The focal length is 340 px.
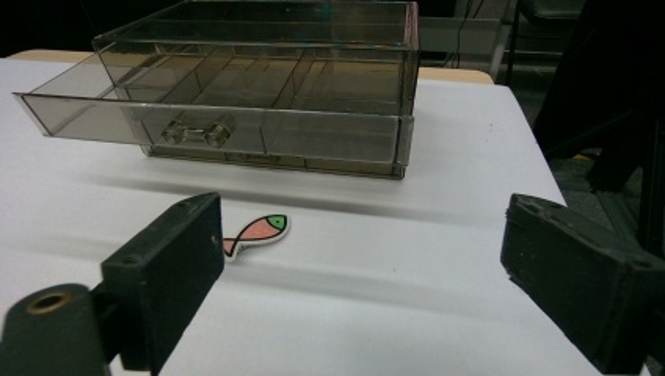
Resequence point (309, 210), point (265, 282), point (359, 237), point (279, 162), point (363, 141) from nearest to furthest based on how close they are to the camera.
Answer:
1. point (363, 141)
2. point (265, 282)
3. point (359, 237)
4. point (309, 210)
5. point (279, 162)

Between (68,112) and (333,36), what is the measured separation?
20.2cm

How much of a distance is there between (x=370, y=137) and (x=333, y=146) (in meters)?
0.021

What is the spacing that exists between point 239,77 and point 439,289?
196mm

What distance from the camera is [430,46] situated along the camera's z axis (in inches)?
64.34

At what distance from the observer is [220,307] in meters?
0.196

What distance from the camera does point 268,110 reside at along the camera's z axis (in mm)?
171

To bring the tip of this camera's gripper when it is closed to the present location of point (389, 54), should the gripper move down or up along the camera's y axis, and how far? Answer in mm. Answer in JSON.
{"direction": "up", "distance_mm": 91}

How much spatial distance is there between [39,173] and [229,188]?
0.178 metres

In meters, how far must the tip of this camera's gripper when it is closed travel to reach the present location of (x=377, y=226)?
0.132

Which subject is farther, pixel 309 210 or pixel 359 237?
pixel 309 210

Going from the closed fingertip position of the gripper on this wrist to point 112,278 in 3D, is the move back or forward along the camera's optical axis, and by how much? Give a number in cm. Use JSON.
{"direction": "back", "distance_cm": 5.1}

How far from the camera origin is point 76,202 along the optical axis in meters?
0.268

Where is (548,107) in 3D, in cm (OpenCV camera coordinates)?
(64.9, -24.1, 101.7)

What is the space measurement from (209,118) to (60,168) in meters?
0.217

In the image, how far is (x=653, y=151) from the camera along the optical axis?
82.2 centimetres

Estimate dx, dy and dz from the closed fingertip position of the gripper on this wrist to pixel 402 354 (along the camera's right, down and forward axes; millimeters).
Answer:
(27, 79, 61)

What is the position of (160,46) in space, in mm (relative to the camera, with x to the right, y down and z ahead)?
(-127, -105, 252)

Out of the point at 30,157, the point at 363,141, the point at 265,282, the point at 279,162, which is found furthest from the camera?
the point at 30,157

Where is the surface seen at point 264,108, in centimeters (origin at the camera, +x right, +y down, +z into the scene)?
(-3.4, -4.0, 17.2)

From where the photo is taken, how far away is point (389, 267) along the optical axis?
0.215 metres

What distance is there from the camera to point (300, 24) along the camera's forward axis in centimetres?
29.7

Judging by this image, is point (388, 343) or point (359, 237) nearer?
point (388, 343)

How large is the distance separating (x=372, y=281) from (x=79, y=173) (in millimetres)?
273

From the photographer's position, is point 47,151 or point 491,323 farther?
point 47,151

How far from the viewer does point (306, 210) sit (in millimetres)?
255

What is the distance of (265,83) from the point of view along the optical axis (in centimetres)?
24.2
